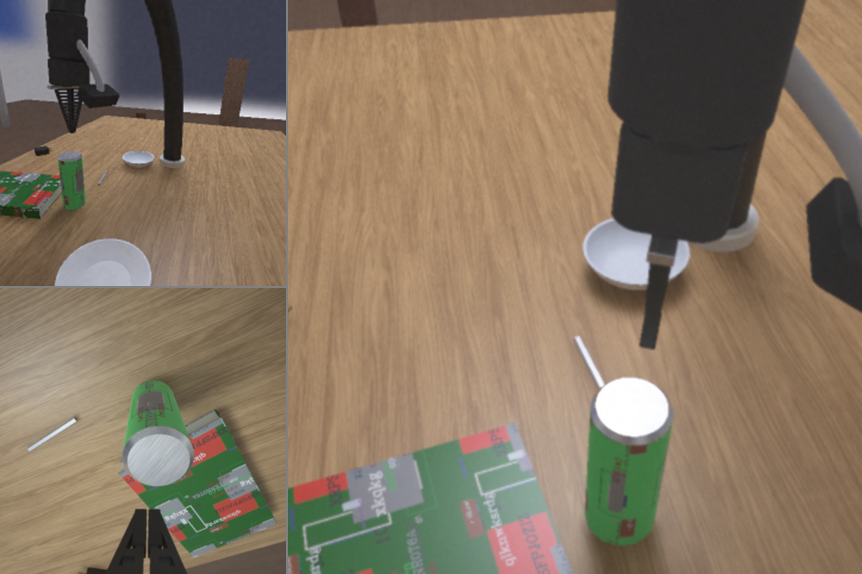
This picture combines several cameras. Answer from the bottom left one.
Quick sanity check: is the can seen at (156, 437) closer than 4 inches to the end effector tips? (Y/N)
Y
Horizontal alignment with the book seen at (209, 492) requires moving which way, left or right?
right
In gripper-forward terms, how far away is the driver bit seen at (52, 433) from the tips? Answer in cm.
17.7
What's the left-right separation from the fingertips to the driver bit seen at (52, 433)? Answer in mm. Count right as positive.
-127
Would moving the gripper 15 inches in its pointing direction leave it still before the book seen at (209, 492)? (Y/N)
N
